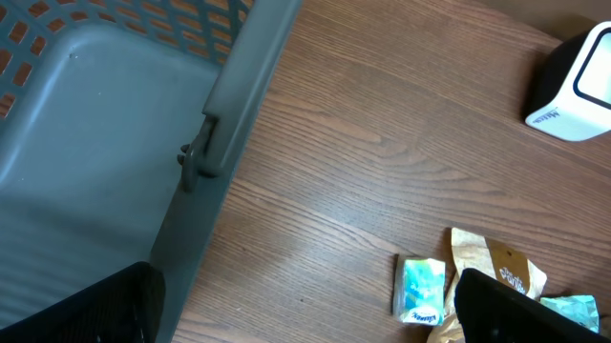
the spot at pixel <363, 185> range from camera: 39.3 centimetres
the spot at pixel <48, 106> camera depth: 33.1 centimetres
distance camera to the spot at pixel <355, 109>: 40.6 centimetres
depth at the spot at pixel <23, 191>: 31.9 centimetres
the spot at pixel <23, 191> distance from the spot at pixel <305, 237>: 30.5 centimetres
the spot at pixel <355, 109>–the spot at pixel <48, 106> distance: 35.1 centimetres
